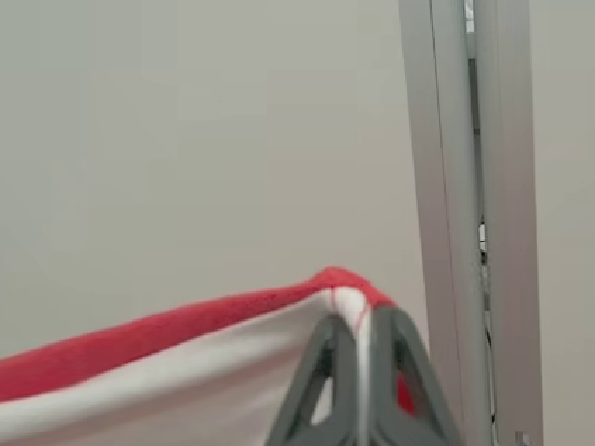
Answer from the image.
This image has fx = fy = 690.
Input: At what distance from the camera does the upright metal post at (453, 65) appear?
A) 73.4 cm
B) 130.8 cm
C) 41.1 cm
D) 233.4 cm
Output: C
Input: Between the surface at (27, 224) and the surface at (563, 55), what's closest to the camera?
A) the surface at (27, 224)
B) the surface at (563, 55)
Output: B
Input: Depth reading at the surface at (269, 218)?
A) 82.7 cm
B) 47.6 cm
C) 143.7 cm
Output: B
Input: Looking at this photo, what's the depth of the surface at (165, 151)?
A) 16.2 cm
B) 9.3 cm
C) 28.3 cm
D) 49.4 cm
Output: D
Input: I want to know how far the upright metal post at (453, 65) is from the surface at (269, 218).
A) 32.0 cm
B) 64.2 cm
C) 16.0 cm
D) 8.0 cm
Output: C
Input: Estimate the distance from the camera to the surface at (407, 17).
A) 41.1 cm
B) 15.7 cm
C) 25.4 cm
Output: A
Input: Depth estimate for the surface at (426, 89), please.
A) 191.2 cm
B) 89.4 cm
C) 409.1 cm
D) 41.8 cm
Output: D
